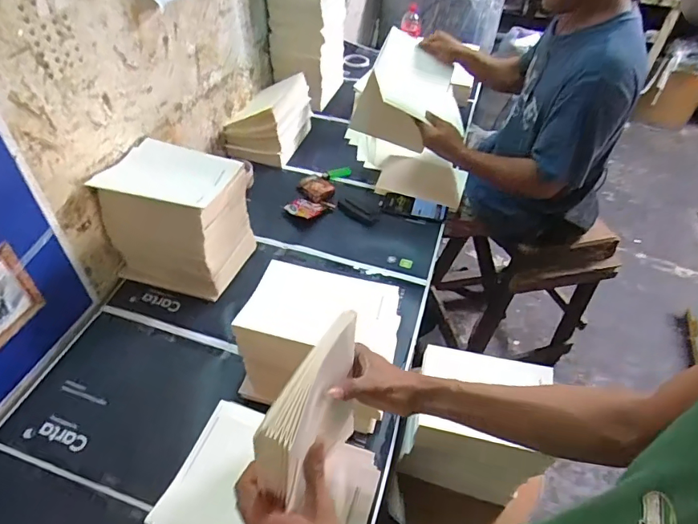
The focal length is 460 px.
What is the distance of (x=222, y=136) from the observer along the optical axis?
4.168ft

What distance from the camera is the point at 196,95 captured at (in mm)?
1112

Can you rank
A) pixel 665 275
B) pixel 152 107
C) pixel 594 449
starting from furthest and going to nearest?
pixel 665 275, pixel 152 107, pixel 594 449

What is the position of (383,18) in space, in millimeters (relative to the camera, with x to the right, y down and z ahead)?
(187, -1333, 2509)

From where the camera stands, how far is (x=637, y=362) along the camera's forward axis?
202.0cm

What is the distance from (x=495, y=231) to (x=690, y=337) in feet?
4.337

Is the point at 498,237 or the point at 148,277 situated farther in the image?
the point at 498,237

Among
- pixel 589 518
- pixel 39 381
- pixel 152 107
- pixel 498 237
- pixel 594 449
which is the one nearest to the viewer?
pixel 589 518

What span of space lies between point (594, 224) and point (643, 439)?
42.03 inches

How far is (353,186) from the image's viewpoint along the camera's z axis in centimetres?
125.3

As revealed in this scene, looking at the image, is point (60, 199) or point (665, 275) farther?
point (665, 275)

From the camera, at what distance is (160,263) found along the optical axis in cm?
93.5

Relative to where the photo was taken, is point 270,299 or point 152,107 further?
point 152,107

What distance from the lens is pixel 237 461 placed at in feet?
1.790

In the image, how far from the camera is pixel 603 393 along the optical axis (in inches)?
19.24

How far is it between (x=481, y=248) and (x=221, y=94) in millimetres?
1090

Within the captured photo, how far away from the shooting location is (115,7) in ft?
2.593

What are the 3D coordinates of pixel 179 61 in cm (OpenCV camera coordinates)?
(-37.5, -44.3, 100.5)

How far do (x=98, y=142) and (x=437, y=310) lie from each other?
143.4cm

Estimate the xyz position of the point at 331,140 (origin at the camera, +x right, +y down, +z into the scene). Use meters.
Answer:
(-0.057, -0.400, 1.509)

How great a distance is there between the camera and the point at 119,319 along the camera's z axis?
90.1 cm

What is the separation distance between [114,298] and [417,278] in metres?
0.646

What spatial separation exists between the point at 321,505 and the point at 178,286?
2.138 feet
